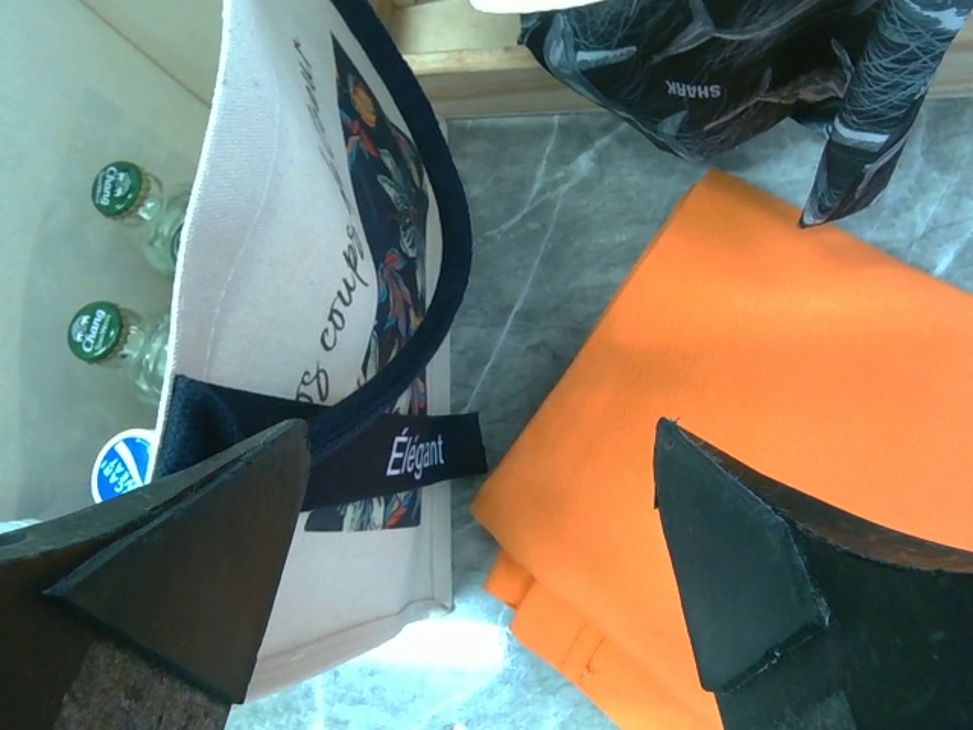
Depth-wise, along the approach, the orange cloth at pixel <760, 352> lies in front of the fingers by 0.126 m.
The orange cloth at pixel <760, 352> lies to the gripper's right.
